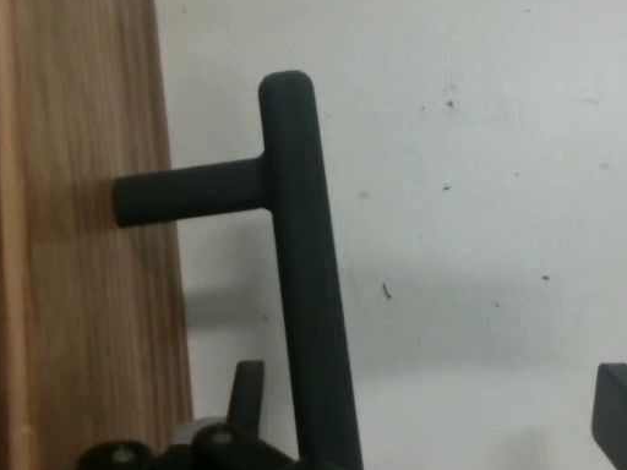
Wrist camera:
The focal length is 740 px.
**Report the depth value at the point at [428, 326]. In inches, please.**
10.0 inches

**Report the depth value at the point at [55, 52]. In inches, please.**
6.6 inches

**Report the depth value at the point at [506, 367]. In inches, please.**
9.8 inches

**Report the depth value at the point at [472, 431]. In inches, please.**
9.7 inches

